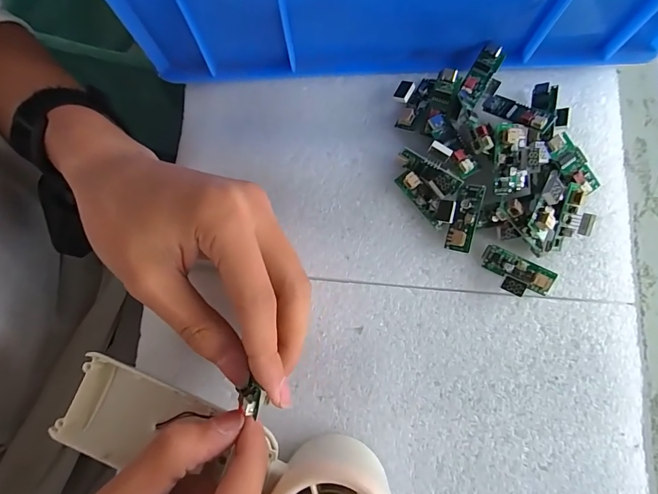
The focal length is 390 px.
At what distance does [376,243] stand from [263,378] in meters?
0.10

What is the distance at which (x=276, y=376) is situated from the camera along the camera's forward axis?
16.7 cm

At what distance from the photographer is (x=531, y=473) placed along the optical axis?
0.20 meters

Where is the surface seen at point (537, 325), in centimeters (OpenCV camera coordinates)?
(11.5, 4.3, 21.6)

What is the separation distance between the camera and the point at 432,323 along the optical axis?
218 mm

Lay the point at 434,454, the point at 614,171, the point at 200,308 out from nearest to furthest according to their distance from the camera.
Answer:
the point at 200,308 → the point at 434,454 → the point at 614,171

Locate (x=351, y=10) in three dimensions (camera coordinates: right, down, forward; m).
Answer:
(0.012, -0.128, 0.212)

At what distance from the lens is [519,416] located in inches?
8.23

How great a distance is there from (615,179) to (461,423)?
170 mm

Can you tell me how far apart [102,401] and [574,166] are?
0.28 m

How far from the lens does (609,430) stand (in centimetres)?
20.7

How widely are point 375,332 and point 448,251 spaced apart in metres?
0.06

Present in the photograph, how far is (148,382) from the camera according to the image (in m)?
0.20

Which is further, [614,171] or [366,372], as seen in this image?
[614,171]

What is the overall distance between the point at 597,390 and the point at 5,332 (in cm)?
35.4

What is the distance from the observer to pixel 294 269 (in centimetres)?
18.2

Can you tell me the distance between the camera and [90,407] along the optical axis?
0.19m

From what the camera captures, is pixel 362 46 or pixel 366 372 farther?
pixel 362 46

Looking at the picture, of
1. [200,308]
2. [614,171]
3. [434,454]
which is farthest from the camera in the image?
[614,171]

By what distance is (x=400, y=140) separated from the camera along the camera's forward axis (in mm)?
240

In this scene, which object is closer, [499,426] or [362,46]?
[499,426]

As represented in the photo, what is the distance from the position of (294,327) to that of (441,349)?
88mm

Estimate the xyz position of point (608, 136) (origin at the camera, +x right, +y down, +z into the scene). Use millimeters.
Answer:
(172, -68, 241)
